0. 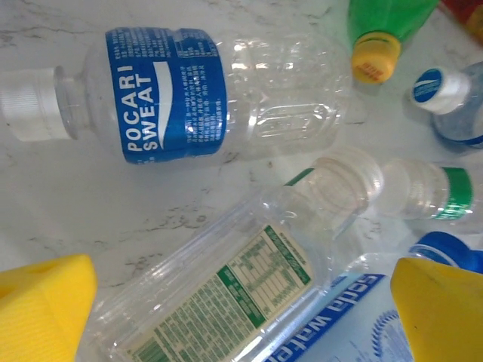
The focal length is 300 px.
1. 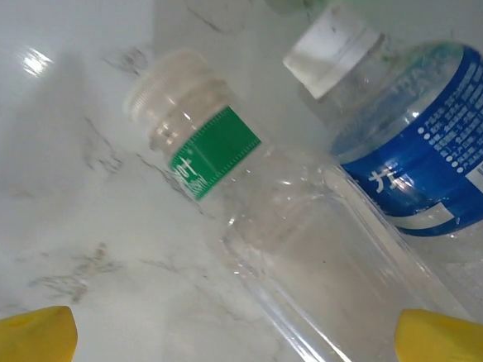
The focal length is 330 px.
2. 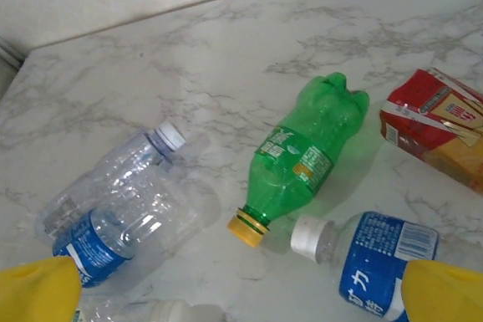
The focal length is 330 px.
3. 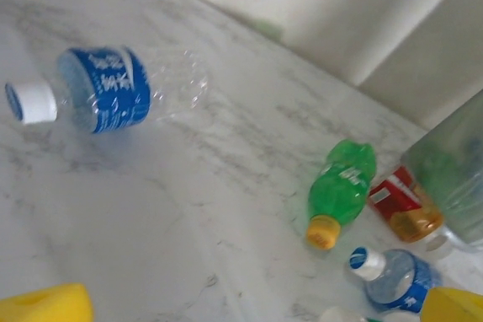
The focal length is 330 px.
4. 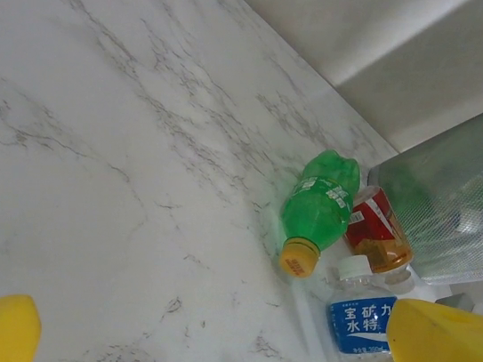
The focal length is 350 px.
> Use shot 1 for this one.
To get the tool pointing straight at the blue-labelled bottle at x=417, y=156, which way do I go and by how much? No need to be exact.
6 cm to the right, 4 cm up
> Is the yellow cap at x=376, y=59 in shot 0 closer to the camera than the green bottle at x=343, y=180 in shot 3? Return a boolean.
true
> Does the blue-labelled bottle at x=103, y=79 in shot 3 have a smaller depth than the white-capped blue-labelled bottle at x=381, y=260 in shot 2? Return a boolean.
false
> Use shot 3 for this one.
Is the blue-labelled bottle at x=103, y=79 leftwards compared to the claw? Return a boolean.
true
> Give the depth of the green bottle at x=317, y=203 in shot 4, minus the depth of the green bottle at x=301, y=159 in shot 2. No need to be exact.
6 cm
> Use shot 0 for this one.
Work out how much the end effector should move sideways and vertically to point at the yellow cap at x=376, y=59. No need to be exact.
9 cm to the right, 5 cm up
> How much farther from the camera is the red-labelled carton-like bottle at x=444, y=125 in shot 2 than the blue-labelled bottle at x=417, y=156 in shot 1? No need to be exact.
12 cm
